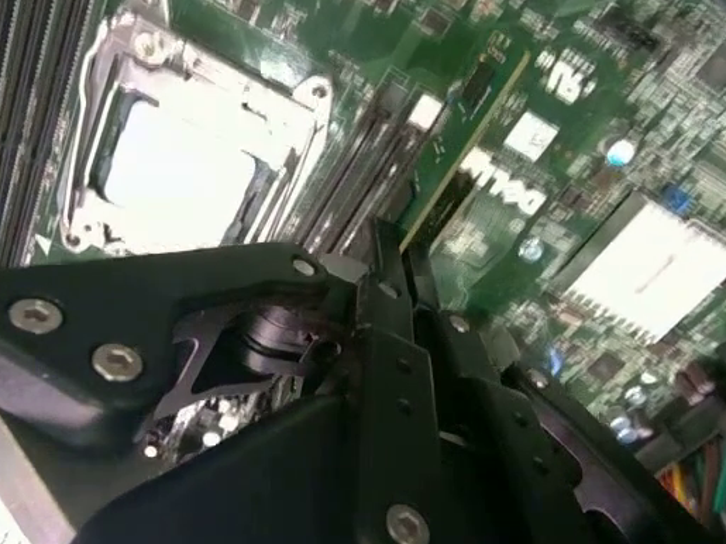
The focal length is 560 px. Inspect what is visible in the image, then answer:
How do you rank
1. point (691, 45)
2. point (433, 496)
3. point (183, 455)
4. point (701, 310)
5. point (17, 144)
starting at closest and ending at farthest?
point (433, 496), point (691, 45), point (17, 144), point (701, 310), point (183, 455)

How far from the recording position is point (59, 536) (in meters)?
0.061

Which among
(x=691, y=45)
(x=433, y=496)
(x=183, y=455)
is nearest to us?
(x=433, y=496)

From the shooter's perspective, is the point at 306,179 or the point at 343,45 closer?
the point at 343,45

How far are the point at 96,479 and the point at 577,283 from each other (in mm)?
175

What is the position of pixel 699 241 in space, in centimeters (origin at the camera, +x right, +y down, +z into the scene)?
(11.5, -1.0, 19.2)

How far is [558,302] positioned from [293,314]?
0.453 ft

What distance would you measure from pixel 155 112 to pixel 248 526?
14.8cm

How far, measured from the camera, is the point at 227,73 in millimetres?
171

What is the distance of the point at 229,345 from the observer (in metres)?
0.107

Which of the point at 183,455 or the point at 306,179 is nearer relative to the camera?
the point at 306,179

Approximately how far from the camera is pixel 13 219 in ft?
0.662

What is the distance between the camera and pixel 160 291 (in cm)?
8.6

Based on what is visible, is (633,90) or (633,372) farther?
(633,372)

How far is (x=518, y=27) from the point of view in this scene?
6.55 inches

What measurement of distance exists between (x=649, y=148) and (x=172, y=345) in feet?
0.553

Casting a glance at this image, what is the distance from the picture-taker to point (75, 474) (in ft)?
0.213

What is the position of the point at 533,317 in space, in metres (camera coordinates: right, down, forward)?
(0.067, 0.018, 0.220)

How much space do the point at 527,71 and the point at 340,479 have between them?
0.476 ft

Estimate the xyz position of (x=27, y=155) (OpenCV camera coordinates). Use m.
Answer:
(-0.115, -0.040, 0.188)

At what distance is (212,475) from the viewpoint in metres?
0.065

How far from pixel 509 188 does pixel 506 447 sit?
0.124m

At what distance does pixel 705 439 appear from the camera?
0.219 m
